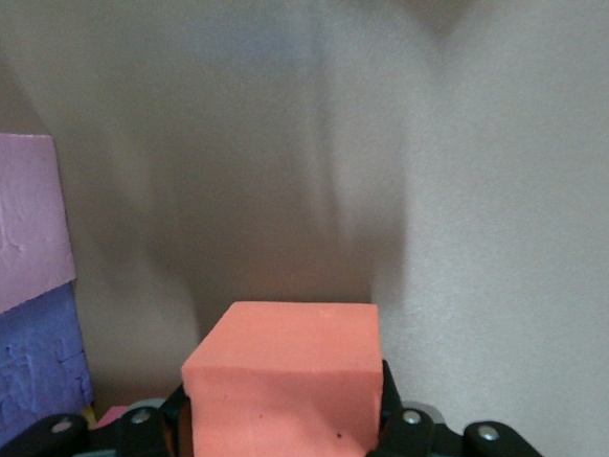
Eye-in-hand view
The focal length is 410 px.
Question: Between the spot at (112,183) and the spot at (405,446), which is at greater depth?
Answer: The spot at (112,183).

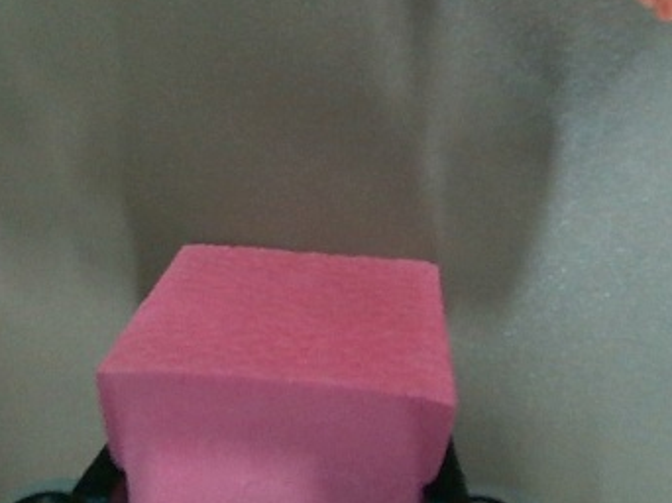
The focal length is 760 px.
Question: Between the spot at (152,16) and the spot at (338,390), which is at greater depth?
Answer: The spot at (152,16).

